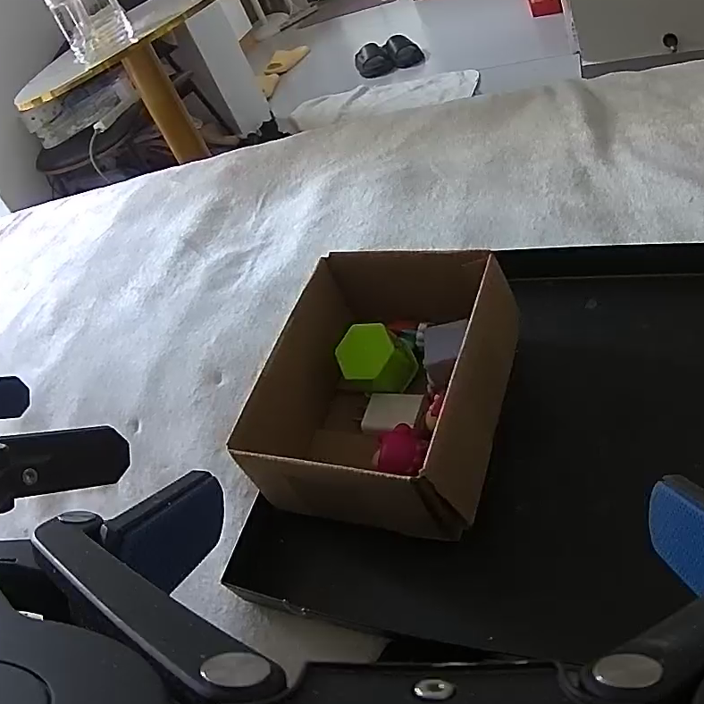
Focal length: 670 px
Q1. i need the depth for the green hexagonal block at pixel (367,353)
A. 71 centimeters
B. 25 centimeters
C. 36 centimeters
D. 51 centimeters
A1. D. 51 centimeters

Q2. How far should the jaws open to grab the green hexagonal block at pixel (367,353)?
A. 6 centimeters
B. 4 centimeters
A2. A. 6 centimeters

Q3. Which is further off, the brown cardboard box at pixel (461,409) or the white block at pixel (394,414)?
A. the brown cardboard box
B. the white block
A3. B. the white block

Q4. What's the camera's distance to the black tray at pixel (666,409)?
A. 194 centimeters
B. 400 centimeters
C. 94 centimeters
D. 46 centimeters
A4. D. 46 centimeters

